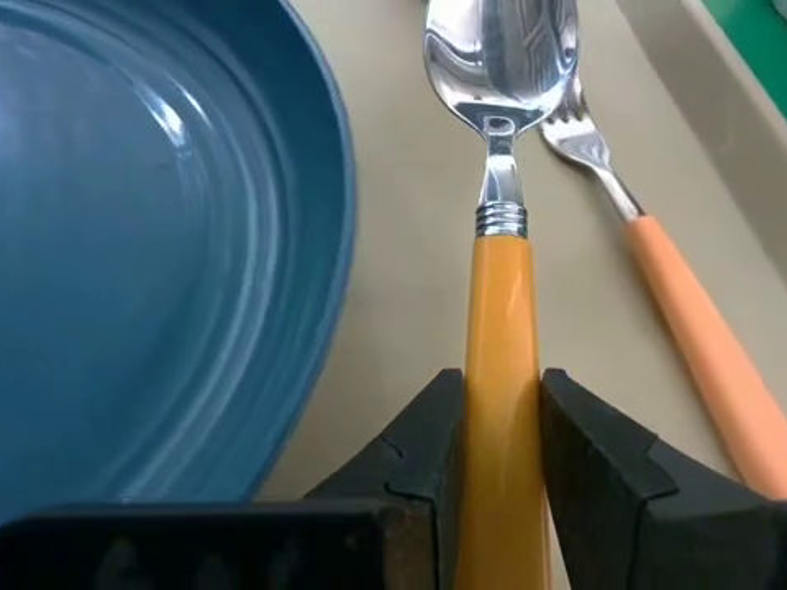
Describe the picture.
A black gripper holds the yellow-orange handle of a spoon above a beige surface, with a blue plate to the left and a fork with a peach-coloured handle to the right.
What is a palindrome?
A palindrome is a word or phrase that reads the same forwards and backwards, such as "level".
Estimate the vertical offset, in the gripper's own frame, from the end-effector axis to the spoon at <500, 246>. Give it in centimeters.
up by 2.7
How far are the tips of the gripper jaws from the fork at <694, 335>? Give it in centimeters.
8.2
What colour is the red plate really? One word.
Blue
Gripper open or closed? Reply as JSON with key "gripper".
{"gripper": "closed"}
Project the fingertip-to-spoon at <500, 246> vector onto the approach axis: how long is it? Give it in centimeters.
1.4
